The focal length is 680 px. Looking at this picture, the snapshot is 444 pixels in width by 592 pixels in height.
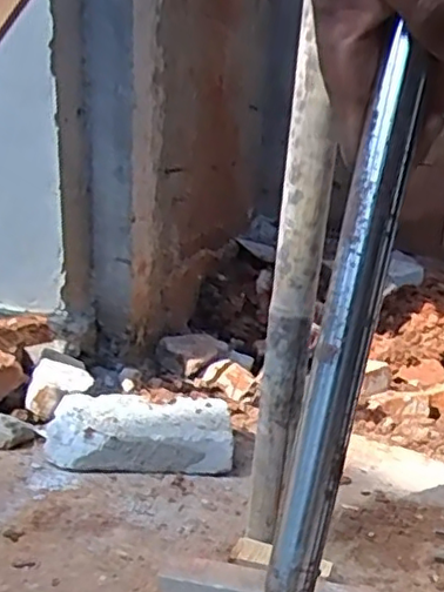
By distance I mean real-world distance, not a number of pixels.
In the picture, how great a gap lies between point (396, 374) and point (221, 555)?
97.4 cm

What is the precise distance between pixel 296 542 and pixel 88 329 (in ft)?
4.548

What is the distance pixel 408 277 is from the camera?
2646 mm

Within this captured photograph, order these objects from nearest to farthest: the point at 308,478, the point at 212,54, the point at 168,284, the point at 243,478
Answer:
the point at 308,478
the point at 243,478
the point at 168,284
the point at 212,54

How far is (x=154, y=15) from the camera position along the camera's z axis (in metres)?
1.664

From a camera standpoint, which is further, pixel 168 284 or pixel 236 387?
pixel 168 284

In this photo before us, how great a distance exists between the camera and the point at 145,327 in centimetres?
177.2

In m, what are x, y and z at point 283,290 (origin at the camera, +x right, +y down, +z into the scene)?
(0.082, -0.003, 0.910)

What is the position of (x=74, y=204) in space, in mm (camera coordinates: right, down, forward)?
(-300, -174, 1559)

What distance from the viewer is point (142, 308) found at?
1.747 metres

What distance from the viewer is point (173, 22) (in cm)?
180.3

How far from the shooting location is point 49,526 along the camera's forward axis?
105.0 cm

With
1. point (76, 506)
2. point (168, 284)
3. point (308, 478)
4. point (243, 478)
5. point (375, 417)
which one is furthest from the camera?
point (168, 284)

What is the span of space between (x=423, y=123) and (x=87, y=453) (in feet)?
3.278

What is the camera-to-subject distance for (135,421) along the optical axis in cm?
127.0

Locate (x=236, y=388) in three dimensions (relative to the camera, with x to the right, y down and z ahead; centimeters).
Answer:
(3.7, 23.6, 172.2)

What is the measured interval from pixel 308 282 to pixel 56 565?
1.746 feet

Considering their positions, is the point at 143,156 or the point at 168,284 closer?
the point at 143,156

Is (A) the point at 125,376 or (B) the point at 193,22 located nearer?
(A) the point at 125,376

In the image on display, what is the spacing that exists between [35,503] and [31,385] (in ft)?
1.179

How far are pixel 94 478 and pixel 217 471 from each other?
22.2 cm

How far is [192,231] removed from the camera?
213.3 centimetres

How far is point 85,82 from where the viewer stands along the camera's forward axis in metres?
1.548
